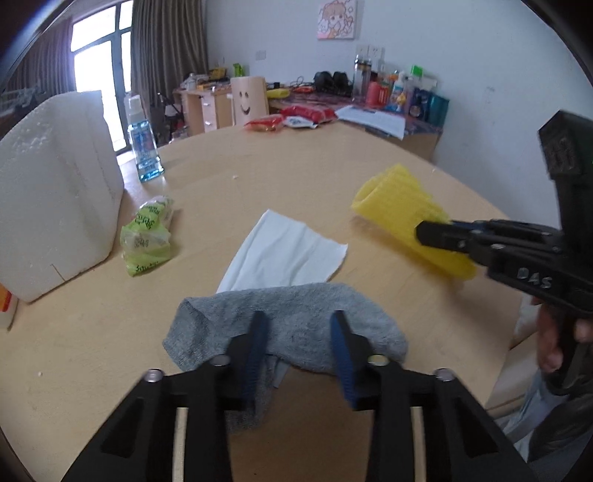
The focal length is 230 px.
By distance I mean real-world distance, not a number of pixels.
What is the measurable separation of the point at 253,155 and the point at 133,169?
0.217m

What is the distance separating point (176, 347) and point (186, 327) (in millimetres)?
14

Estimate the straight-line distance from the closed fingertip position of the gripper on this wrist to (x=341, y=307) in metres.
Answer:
0.027

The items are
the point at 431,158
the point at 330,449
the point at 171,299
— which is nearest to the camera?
the point at 330,449

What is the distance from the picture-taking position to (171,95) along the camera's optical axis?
2175 mm

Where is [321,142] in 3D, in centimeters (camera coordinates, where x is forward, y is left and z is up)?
(36.6, -4.1, 20.4)

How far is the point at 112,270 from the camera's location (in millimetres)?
156

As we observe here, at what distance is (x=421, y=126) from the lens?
0.617 m

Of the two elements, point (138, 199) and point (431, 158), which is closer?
point (138, 199)

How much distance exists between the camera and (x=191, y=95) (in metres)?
1.645

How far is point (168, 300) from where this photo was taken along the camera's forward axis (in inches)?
5.67

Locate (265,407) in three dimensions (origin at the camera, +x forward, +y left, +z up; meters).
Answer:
(0.103, 0.017, -0.080)

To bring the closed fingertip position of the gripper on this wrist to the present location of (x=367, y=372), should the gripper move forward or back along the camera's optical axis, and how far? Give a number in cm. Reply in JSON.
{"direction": "back", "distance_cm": 5.8}

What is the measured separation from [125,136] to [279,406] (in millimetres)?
3843

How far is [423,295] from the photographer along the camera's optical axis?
15.8cm

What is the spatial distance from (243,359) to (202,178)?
0.828ft

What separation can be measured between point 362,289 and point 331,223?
75 millimetres

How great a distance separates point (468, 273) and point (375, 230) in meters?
0.095

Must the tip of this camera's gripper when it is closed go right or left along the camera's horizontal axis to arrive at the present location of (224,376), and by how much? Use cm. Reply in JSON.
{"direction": "left", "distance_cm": 2.6}

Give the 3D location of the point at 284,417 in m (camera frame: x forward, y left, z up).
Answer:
(0.100, 0.007, -0.085)

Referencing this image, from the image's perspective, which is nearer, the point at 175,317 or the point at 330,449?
the point at 330,449

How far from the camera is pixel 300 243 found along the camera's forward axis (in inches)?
6.96

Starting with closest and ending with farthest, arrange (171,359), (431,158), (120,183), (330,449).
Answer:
(330,449)
(171,359)
(120,183)
(431,158)

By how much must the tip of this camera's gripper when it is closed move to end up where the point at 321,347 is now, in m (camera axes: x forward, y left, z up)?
(-0.010, -0.013, -0.015)

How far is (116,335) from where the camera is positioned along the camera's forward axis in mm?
119

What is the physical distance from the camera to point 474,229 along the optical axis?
0.121 m
